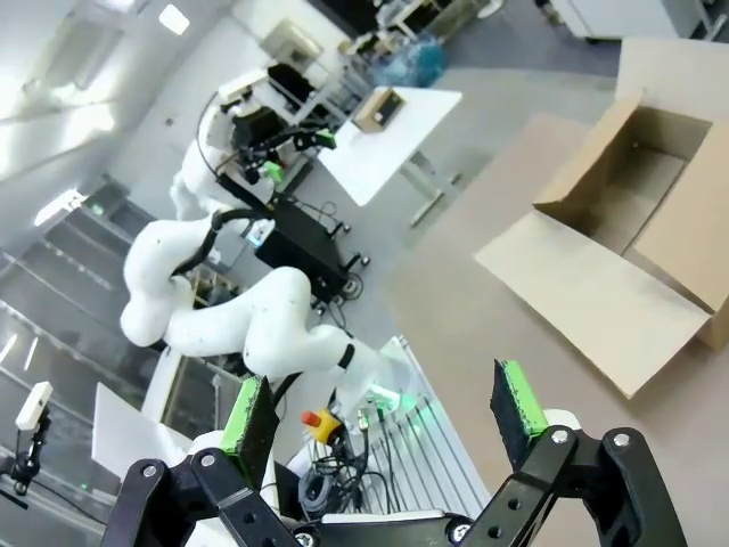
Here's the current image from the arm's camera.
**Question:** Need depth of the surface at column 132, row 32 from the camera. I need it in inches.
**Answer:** It's about 100.1 in away.

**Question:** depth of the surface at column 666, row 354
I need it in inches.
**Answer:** About 12.9 in.

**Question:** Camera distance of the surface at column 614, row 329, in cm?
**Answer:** Maybe 39.5 cm.

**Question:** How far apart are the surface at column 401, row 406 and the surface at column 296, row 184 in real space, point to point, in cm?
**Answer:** Best guess: 525.5 cm.

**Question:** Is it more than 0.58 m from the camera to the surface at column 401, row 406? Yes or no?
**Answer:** Yes.

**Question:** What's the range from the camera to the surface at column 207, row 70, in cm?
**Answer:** It's about 475.9 cm away.

